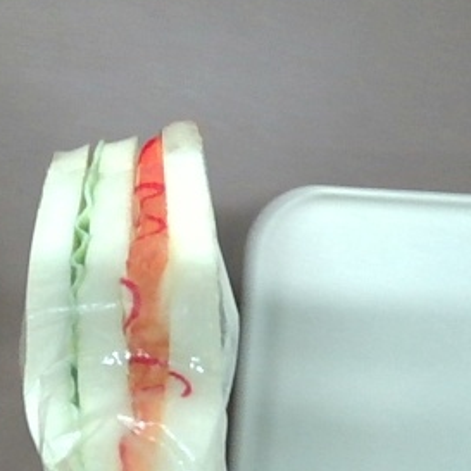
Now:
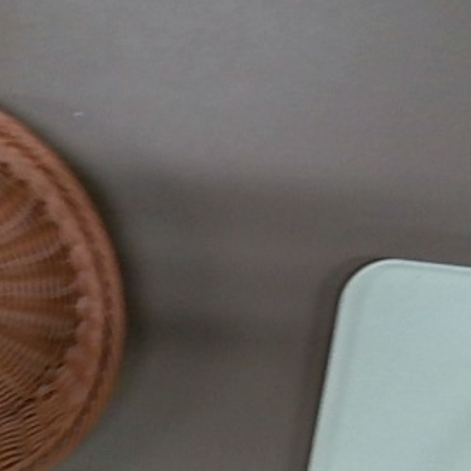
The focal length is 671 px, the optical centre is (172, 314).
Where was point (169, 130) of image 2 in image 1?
[3, 27]
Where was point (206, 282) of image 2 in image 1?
hidden
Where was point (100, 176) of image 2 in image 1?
out of view
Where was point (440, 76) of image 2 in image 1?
out of view
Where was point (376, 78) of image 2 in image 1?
out of view
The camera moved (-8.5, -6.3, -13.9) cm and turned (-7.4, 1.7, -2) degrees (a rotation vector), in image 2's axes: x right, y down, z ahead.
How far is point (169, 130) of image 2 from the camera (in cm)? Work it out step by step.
Match in image 1: (3, 27)
Lens distortion: small
Without the rotation = (3, 27) rotated by (7.4, -1.7, 2) degrees = (-18, -92)
Shift in y = -92 - 130 = -222 px
Pixels from centre = -92 - 314 = -406 px
Depth = (focal length * move down - pixels from centre * move ahead) / shift = (671 * (-6.3) - (-406) * (-13.9)) / (-222) = (-4227.3 - 5643.4) / (-222) = -9870.7 / (-222) = 44.5 cm
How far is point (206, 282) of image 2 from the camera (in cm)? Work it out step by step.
Match in image 1: hidden, so can't triangulate
Depth by eye ~ 47.4 cm
